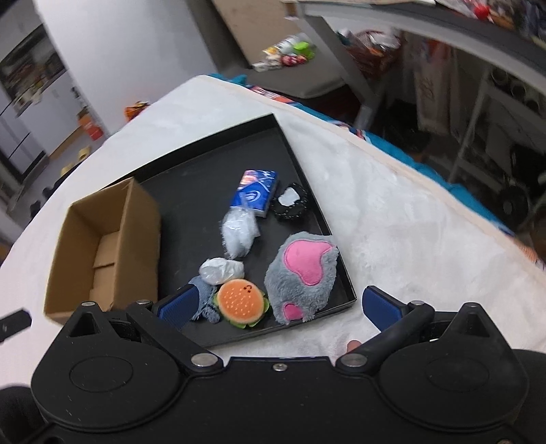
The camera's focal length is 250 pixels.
[request] Which is at a greater distance from the camera, the blue tissue pack at <254, 192> or the crumpled white wad at <222, 269>? Use a full sentence.
[reply] In this photo, of the blue tissue pack at <254, 192> and the crumpled white wad at <222, 269>, the more distant one is the blue tissue pack.
[request] Tell me how far into the scene the little burger toy at <240, 302> sits, measured from the camera. Use a full sentence.
[reply] Looking through the camera, the little burger toy at <240, 302> is about 27.2 cm away.
[request] depth check: the black tray at <309, 186> vs pixel <77, 197>, which is farther
Use a full sentence.
[reply] Between the black tray at <309, 186> and pixel <77, 197>, the greater distance from the camera belongs to pixel <77, 197>.
[request] Compared with pixel <116, 243>, is the grey plush paw at <302, 273> closer to the camera?
[reply] Yes
[request] Would you say pixel <85, 200> is behind pixel <443, 91>, depth-wise, from the camera's view?
[reply] No
